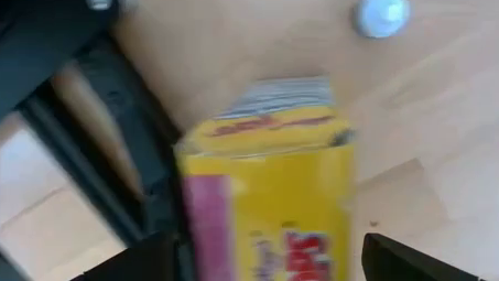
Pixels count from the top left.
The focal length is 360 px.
If a hand at the photo's centre reaches for the bottle seen at (x=381, y=13), does it go right or left? -> Right
With col = int(2 * x / width), which index would the bottle seen at (x=381, y=13) get, column 0 or column 1? -> Column 1
